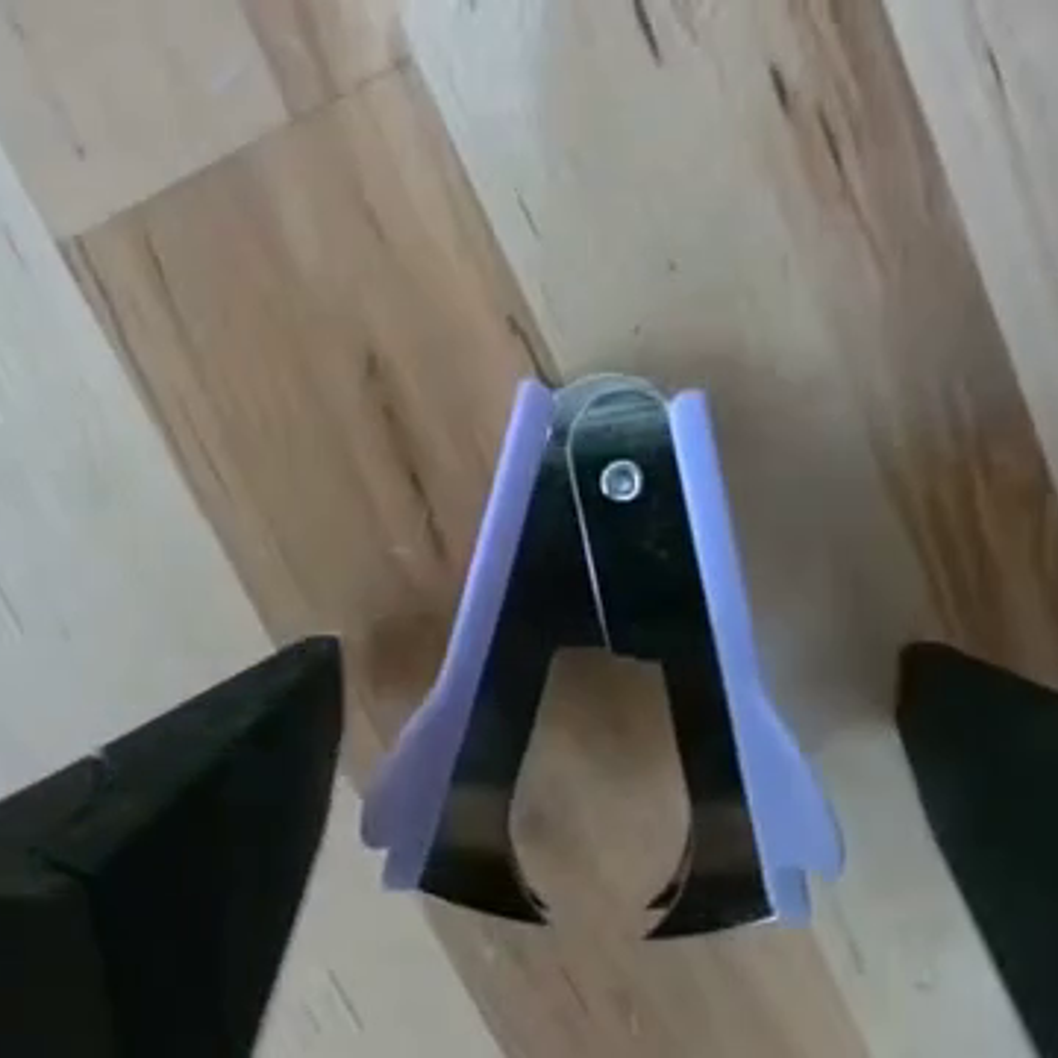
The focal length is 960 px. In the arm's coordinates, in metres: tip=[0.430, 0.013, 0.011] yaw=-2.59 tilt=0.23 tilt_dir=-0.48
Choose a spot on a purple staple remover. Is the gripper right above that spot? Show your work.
Purple staple remover: at (603, 568)
Spot straight below the gripper: (635, 700)
Offset right in the picture ≈ -0.003 m
Offset up in the picture ≈ 0.018 m
Picture right, in the arm's axes = (cos(yaw), sin(yaw)) = (cos(-2.59), sin(-2.59)) = (-0.852, -0.524)
Picture up, in the arm's axes = (-sin(yaw), cos(yaw)) = (0.524, -0.852)
Move = offset right × picture right + offset up × picture up = -0.003 × (-0.852, -0.524) + 0.018 × (0.524, -0.852) = (0.012, -0.014) m
Goal = tip + move = (0.430, 0.013) + (0.012, -0.014) = (0.442, -0.001) m
Length of the move = √(0.012² + (-0.014)²) = 0.018 m
Lined up (within 0.02 m)? 0.018 < 0.02, so yes
